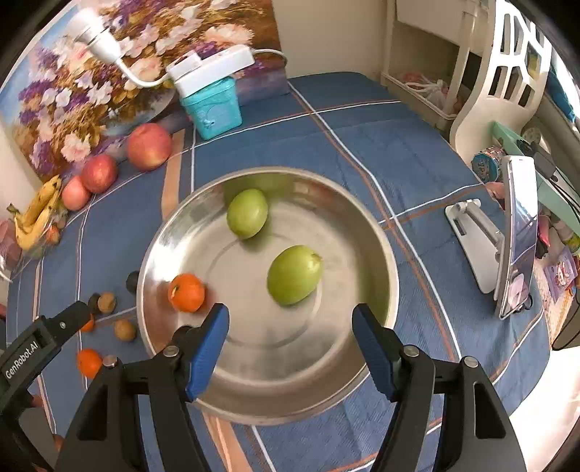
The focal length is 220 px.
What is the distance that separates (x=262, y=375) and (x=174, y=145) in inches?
14.41

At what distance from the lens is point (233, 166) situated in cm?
26.1

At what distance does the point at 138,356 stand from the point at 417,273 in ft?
1.002

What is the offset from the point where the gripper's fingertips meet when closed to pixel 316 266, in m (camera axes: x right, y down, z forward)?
(0.019, -0.023, 0.038)

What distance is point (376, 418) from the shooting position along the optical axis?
13.9 cm

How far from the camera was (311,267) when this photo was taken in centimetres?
16.6

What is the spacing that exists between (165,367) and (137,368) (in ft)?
0.054

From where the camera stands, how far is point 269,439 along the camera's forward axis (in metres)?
0.141

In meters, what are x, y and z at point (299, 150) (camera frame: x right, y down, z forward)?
(0.013, -0.128, 0.268)

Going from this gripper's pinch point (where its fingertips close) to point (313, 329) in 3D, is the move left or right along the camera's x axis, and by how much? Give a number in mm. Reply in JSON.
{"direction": "right", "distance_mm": 19}

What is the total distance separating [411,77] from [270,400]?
2.021 ft

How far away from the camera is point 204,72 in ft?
0.704

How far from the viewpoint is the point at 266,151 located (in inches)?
10.65

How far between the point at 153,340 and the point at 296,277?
0.463ft

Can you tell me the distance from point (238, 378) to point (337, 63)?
23.46 inches

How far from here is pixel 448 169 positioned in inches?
9.47

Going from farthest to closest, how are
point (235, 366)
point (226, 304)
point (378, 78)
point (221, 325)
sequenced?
point (378, 78) > point (226, 304) > point (235, 366) > point (221, 325)

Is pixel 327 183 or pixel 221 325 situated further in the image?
pixel 327 183

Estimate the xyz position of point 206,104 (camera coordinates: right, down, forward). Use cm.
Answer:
(-11.9, -20.6, 25.2)

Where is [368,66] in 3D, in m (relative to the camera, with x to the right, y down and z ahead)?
(0.193, -0.441, 0.376)

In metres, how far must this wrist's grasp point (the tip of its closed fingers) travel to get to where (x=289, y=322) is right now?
0.065

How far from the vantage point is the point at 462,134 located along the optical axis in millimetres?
250

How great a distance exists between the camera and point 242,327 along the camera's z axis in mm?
190

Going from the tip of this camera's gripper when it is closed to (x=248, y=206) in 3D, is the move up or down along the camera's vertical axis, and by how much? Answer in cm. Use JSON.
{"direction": "up", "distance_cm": 7.6}

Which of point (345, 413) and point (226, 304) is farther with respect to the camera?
point (226, 304)

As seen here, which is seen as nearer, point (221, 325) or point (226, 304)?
point (221, 325)

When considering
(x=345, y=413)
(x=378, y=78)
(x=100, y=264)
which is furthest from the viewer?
(x=378, y=78)
